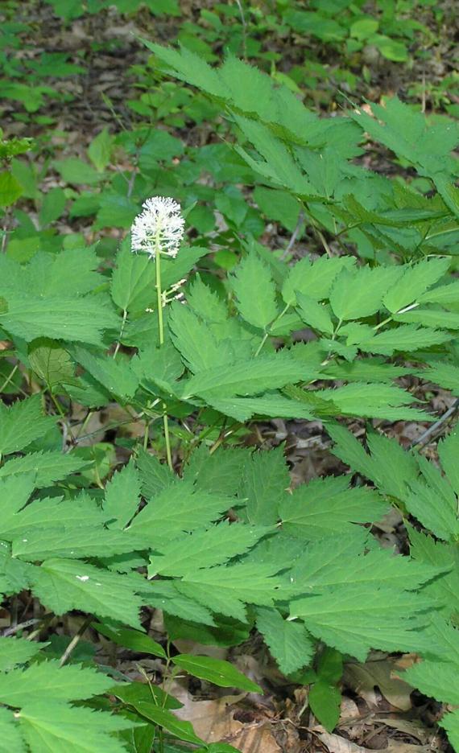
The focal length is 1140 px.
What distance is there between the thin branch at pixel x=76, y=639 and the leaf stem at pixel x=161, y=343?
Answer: 27.0 centimetres
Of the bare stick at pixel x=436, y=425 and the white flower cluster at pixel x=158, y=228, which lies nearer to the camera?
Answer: the white flower cluster
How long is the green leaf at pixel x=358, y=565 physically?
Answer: 12.1 centimetres
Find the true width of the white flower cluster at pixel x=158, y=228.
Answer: 5.2 centimetres
